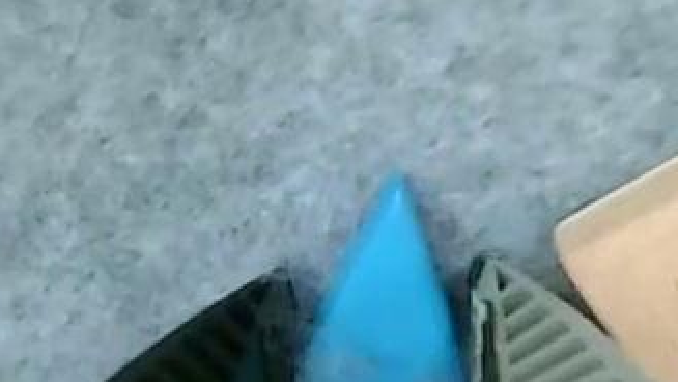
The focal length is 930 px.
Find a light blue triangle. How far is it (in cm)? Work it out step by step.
Location: (384, 376)
Opposite edges: (316, 330), (444, 296)
Size in the image = sqrt((444 - 316)^2 + (330 - 296)^2) = 132 px
Actual size: about 1.7 cm
Depth = focal length * actual size / size in the image = 930 * 1.7 / 132 = 12.0 cm
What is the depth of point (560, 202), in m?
0.116
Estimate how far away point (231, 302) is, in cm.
11.5
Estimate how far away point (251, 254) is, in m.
0.120
